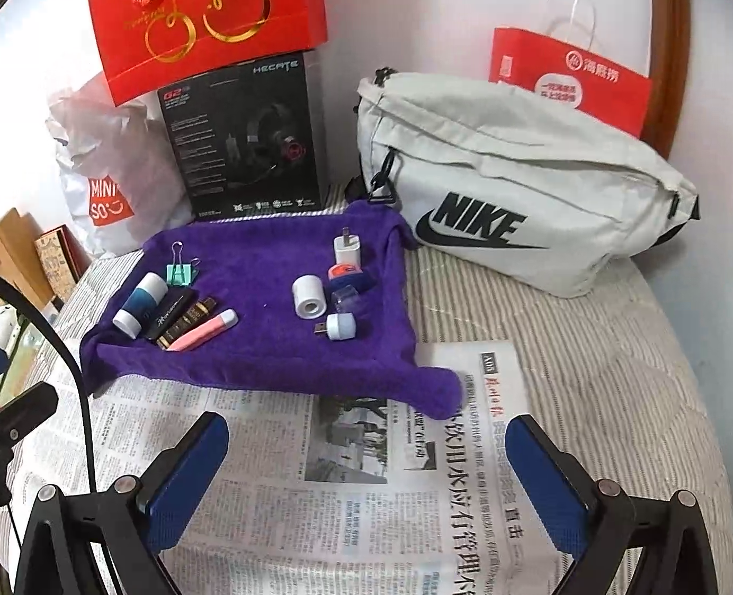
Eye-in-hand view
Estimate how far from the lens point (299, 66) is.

Roughly 0.309 metres

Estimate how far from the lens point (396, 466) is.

Roughly 0.212 metres

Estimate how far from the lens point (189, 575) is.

Roughly 0.142 metres

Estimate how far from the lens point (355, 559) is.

Roughly 0.158 metres

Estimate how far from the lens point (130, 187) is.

Roughly 0.342 metres

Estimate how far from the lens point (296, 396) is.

Roughly 0.256 metres

